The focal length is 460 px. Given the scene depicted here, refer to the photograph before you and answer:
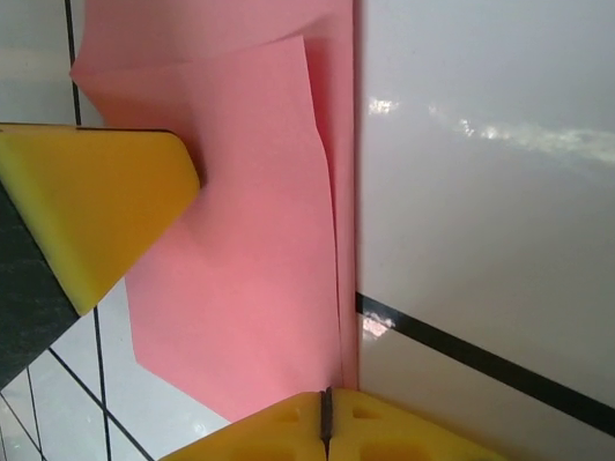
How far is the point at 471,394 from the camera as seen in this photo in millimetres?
72

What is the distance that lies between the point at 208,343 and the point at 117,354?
6.3 cm

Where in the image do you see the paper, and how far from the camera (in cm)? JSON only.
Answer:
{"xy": [249, 289], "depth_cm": 10.5}

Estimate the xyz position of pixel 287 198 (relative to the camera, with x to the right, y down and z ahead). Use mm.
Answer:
(-4, -6, 91)

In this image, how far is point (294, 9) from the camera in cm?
8.1

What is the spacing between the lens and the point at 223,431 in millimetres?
72

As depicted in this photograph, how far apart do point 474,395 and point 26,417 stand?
12.49 inches

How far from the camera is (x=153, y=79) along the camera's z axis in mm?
115

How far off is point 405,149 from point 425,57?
0.045 feet

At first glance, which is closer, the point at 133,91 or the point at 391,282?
the point at 391,282

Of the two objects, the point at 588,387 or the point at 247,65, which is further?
the point at 247,65

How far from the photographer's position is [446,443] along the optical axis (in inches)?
2.69

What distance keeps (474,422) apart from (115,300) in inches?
5.03

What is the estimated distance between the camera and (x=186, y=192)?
0.338 ft

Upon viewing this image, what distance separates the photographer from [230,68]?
0.10 m

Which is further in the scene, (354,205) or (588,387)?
(354,205)

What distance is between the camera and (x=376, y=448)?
0.225ft

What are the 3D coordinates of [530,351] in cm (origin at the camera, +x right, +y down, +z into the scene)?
(3.2, 1.7, 6.4)
